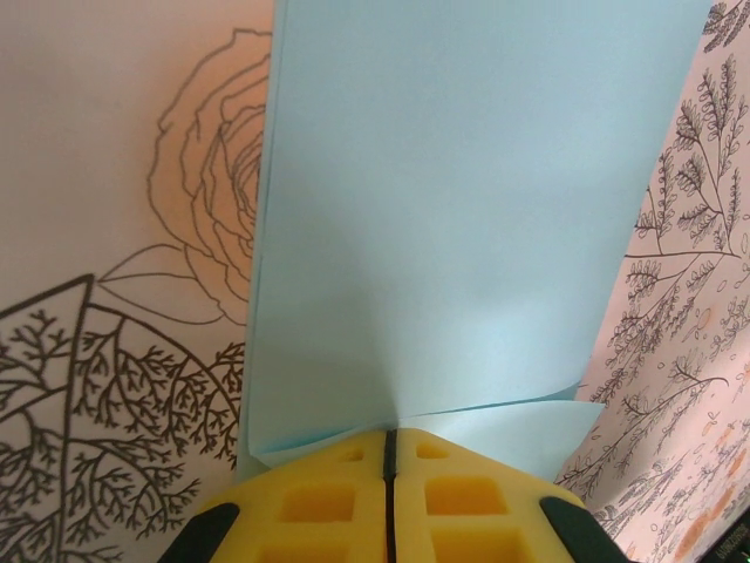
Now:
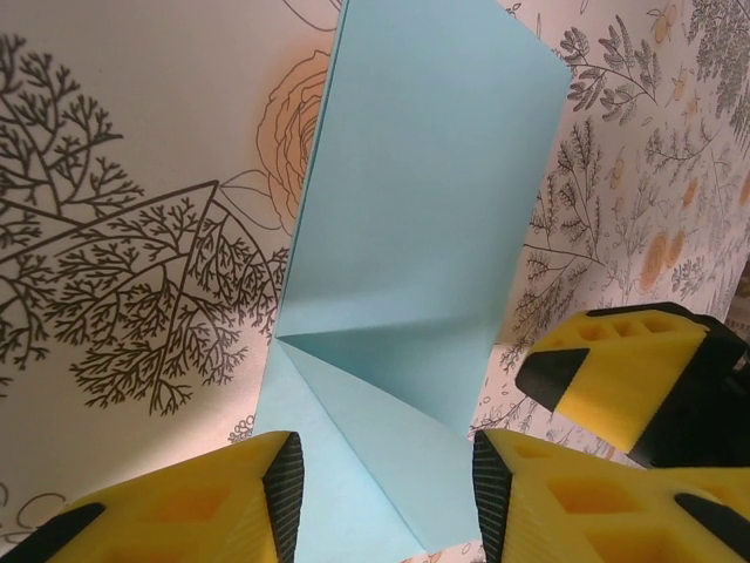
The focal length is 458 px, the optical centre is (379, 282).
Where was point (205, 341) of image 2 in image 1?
[128, 489]
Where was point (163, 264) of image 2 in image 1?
[24, 410]
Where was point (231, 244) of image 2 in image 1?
[140, 358]
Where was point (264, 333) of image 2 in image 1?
[223, 457]
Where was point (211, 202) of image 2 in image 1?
[88, 307]
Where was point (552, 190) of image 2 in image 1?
[666, 175]
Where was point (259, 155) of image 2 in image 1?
[160, 220]
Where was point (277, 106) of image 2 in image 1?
[177, 137]
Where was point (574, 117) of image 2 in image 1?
[706, 61]
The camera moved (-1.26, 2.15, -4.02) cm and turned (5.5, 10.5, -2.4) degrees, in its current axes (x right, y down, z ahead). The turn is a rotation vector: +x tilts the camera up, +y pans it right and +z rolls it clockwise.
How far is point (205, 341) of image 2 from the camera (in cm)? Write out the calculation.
In image 1: (128, 489)
Lens distortion: small
Without the rotation = (128, 489) rotated by (-5.5, -10.5, 2.4) degrees = (-25, 563)
Shift in x = -25 - 205 = -230 px
Pixels from centre = -25 - 379 = -404 px
Depth = (focal length · move right - pixels from centre · move ahead) / shift = (458 · (-1.26) - (-404) · (-4.02)) / (-230) = (-577.08 - 1624.08) / (-230) = -2201.16 / (-230) = 9.6 cm
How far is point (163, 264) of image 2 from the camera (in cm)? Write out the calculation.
In image 1: (24, 410)
Lens distortion: small
Without the rotation = (24, 410) rotated by (-5.5, -10.5, 2.4) degrees = (-160, 468)
Shift in x = -160 - 163 = -323 px
Pixels from centre = -160 - 379 = -539 px
Depth = (focal length · move right - pixels from centre · move ahead) / shift = (458 · (-1.26) - (-539) · (-4.02)) / (-323) = (-577.08 - 2166.78) / (-323) = -2743.86 / (-323) = 8.5 cm
